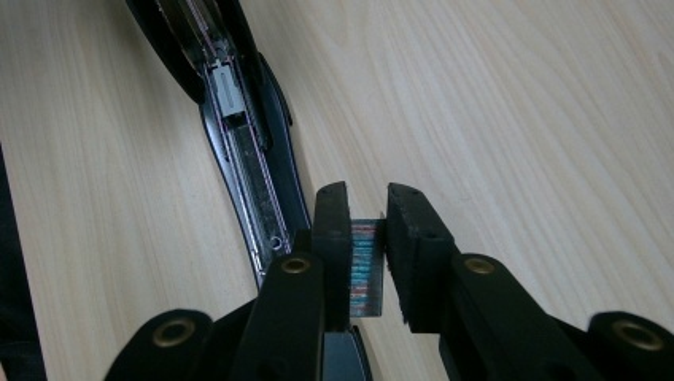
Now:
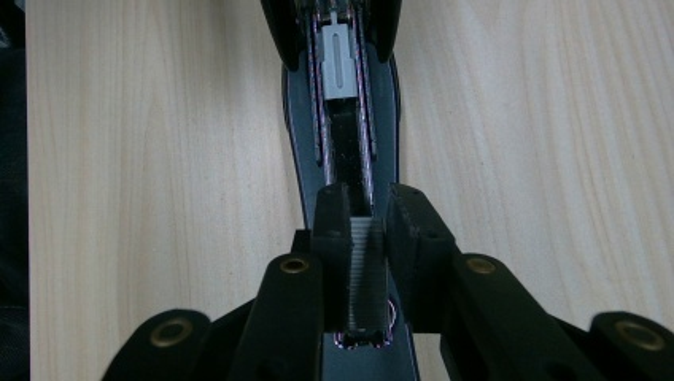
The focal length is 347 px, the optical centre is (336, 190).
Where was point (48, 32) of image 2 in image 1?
[15, 118]
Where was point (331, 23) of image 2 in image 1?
[217, 66]
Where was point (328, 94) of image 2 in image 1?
[225, 113]
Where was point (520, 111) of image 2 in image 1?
[377, 97]
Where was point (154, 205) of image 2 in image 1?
[123, 227]
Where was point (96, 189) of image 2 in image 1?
[75, 226]
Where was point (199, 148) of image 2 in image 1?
[149, 177]
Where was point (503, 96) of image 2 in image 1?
[362, 89]
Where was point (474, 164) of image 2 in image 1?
[352, 141]
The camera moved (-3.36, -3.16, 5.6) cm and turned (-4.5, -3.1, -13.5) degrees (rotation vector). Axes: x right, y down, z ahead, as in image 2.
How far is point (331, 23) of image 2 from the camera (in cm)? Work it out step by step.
In image 1: (217, 66)
Lens distortion: small
With the camera's turn undone = (217, 66) rotated by (4.5, 3.1, 13.5) degrees = (270, 14)
Parallax in x = 270 − 331 = -61 px
Pixels from centre = 270 − 336 = -66 px
Depth = (focal length × move right − pixels from centre × move ahead) ÷ parallax = (347 × (-3.36) − (-66) × 5.6) ÷ (-61) = (-1165.92 − (-369.6)) ÷ (-61) = -796.32 ÷ (-61) = 13.1 cm
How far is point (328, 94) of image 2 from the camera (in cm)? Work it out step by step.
In image 1: (225, 113)
Lens distortion: small
With the camera's turn undone = (225, 113) rotated by (4.5, 3.1, 13.5) degrees = (267, 63)
Parallax in x = 267 − 328 = -61 px
Pixels from centre = 267 − 336 = -69 px
Depth = (focal length × move right − pixels from centre × move ahead) ÷ parallax = (347 × (-3.36) − (-69) × 5.6) ÷ (-61) = (-1165.92 − (-386.4)) ÷ (-61) = -779.52 ÷ (-61) = 12.8 cm
